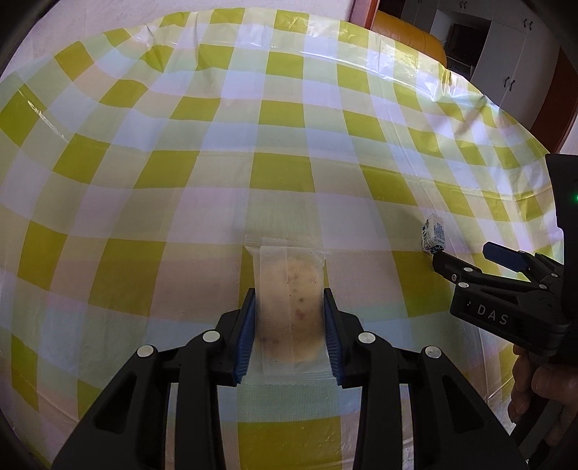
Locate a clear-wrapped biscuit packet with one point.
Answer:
(291, 311)

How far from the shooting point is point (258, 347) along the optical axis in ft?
0.358

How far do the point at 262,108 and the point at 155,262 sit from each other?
22.8cm

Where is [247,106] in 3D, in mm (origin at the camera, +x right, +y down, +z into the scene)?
(-55, -174, 249)

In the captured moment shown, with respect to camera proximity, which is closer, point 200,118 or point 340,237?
point 340,237

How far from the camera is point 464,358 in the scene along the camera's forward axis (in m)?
0.117

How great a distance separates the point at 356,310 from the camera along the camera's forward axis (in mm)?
134

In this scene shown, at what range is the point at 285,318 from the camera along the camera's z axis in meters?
0.106

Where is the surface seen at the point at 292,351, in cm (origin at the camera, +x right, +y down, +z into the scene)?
(0.1, 5.5, 10.1)

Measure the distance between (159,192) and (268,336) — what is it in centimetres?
14.9

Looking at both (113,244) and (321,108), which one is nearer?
(113,244)

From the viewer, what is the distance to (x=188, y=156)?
0.636 feet

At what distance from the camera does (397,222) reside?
185 millimetres

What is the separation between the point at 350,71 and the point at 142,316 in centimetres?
41.9

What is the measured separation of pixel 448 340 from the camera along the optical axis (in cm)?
12.6

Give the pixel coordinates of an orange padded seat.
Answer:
(408, 36)

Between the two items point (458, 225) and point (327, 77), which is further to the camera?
point (327, 77)

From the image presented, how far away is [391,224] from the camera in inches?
7.18

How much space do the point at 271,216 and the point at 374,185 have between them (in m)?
0.114
